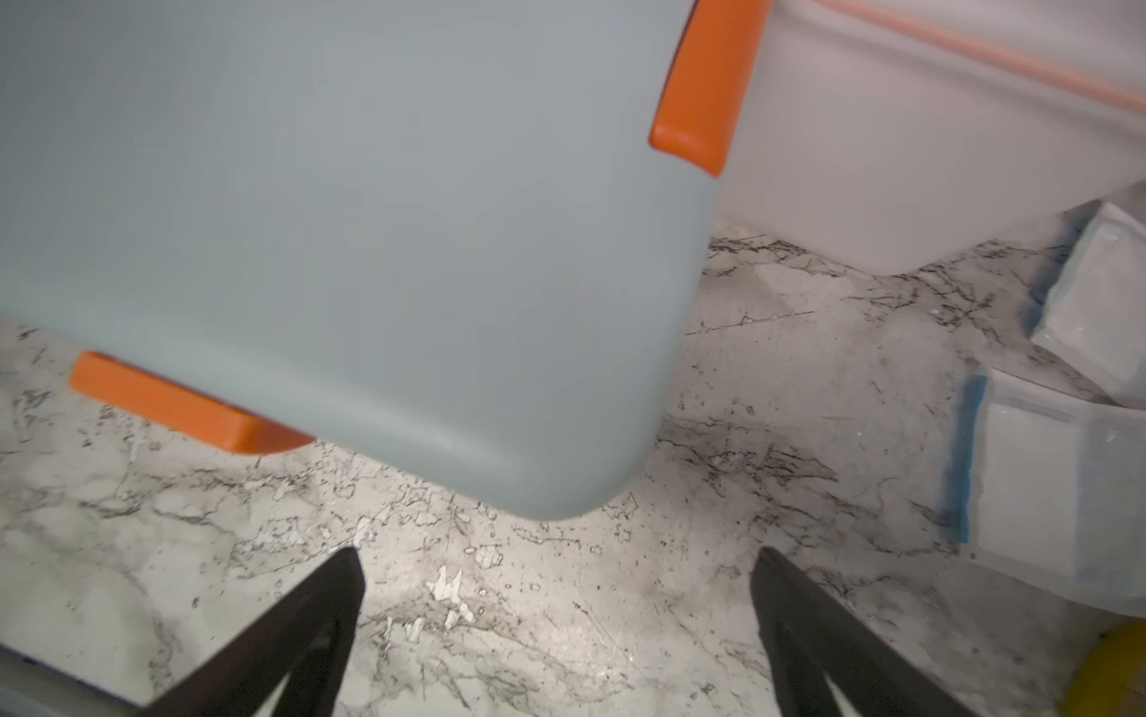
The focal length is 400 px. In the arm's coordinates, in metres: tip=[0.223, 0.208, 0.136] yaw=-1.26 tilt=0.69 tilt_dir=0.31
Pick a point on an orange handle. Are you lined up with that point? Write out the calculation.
Orange handle: pixel (706, 88)
Going straight down, the gripper lands at: (559, 502)
Gap right in the picture ≈ 0.031 m
Gap up in the picture ≈ 0.099 m
Picture right, in the arm's axes = (cos(yaw), sin(yaw)) = (cos(-1.26), sin(-1.26)) = (0.306, -0.952)
Picture up, in the arm's axes = (-sin(yaw), cos(yaw)) = (0.952, 0.306)
Move = gap right · picture right + gap up · picture up = 0.031 · (0.306, -0.952) + 0.099 · (0.952, 0.306) = (0.104, 0.001) m
Goal = tip + move = (0.223, 0.208) + (0.104, 0.001) = (0.327, 0.209) m
Length of the move = √(0.104² + 0.001²) = 0.104 m
Lined up (within 0.02 m)? 0.104 ≥ 0.02, so no
